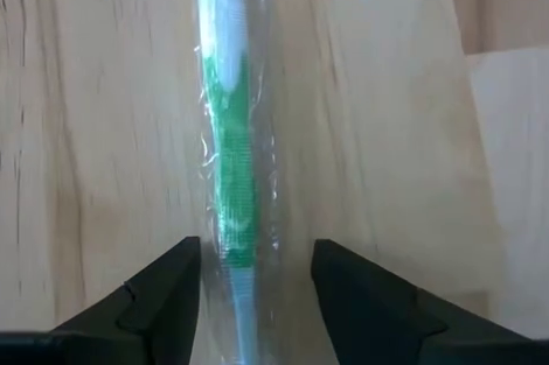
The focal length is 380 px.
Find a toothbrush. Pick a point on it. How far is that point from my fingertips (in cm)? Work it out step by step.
Where the fingertips would meet: pixel (258, 261), depth ≈ 11.0 cm
Toothbrush: pixel (214, 35), depth ≈ 11.4 cm
Forward = object depth − fingertip depth = 11.4 − 11.0 = 0.4 cm
Right of the fingertips ≈ -1.3 cm
Down from the fingertips ≈ -6.7 cm
Distance = √(forward² + right² + down²) = √(0.4² + (-1.3)² + (-6.7)²) = 6.8 cm
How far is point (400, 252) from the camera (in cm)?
10.8
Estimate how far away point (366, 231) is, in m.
0.11
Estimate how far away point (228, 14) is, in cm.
11.3
